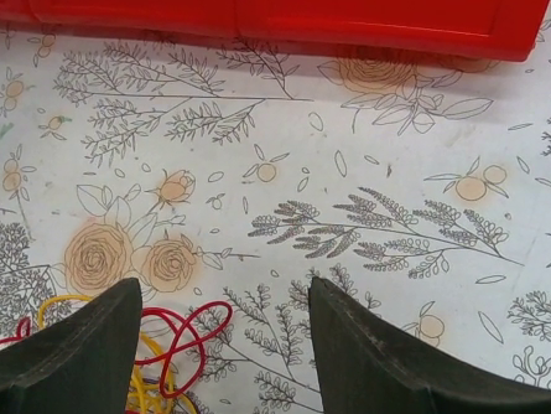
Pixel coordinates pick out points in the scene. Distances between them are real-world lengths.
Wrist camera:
line length the spot at column 258, row 88 to the spot at column 302, row 29 = 42 mm
the spot at column 114, row 353–the spot at column 429, row 47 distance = 168 mm
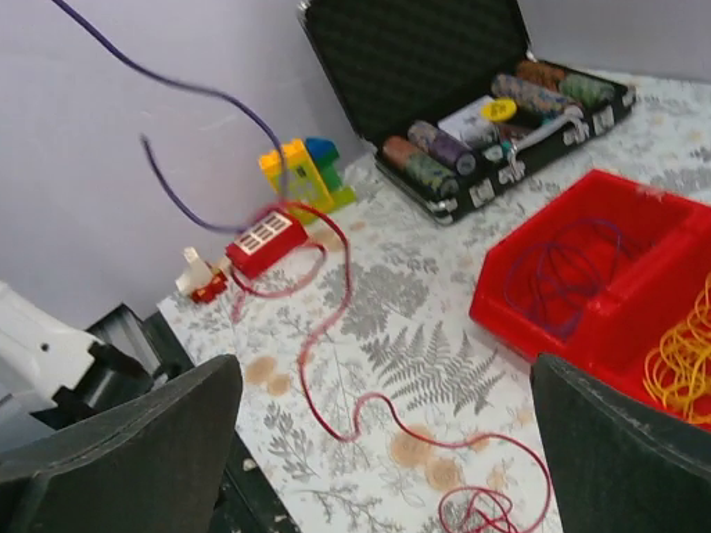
line length the spot at column 697, row 72 to the spot at column 154, row 122 = 707 mm
the spot at column 703, row 377–the spot at column 200, row 33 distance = 701 mm
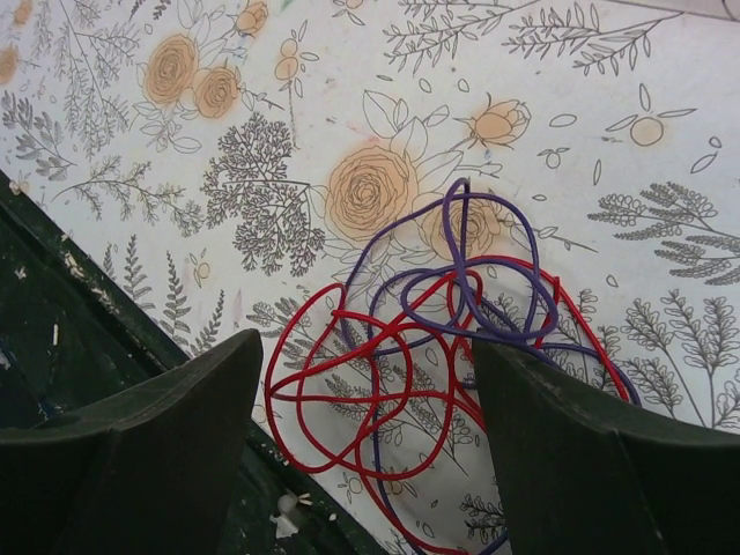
line length the spot at column 591, row 289 to the spot at column 664, row 237 = 26 mm
the spot at column 717, row 402–the spot at column 661, row 179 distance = 67 mm
